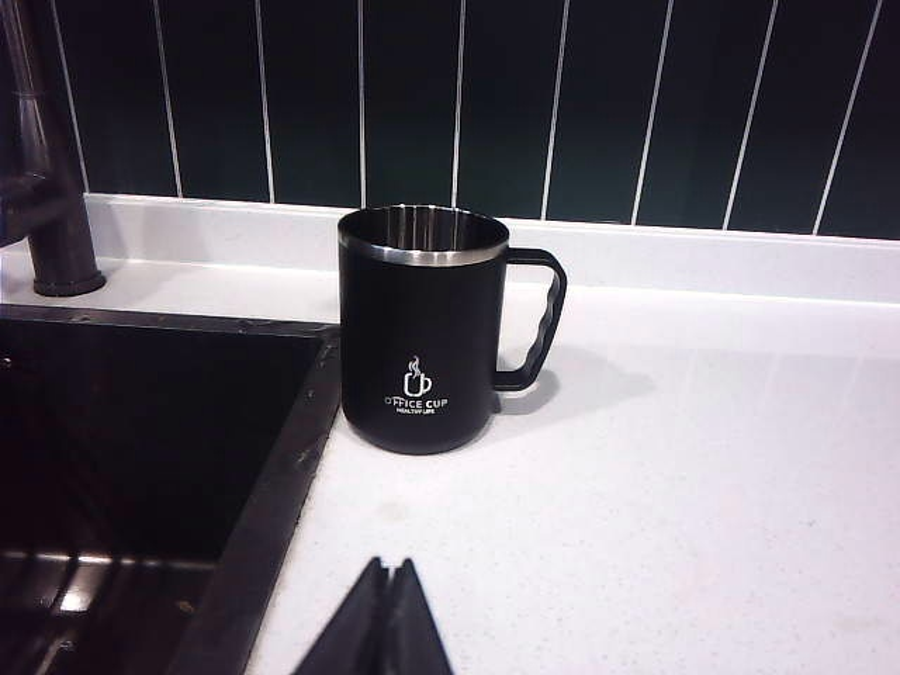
State the distance between the gripper fingertips and the mug @ [419, 332]. Roughly is fine.
Answer:
approx. 20cm
